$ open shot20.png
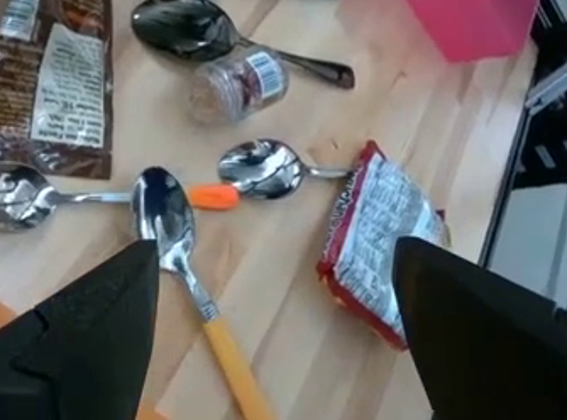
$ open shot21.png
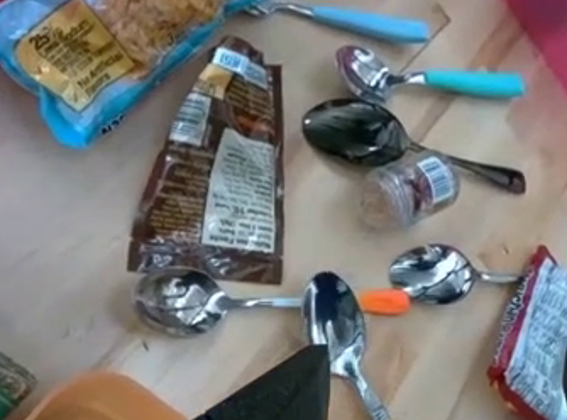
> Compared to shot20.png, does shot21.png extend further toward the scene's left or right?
left
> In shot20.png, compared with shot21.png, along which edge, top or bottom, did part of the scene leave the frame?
top
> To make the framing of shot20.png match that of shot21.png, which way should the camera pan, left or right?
left
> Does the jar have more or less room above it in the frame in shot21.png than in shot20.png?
more
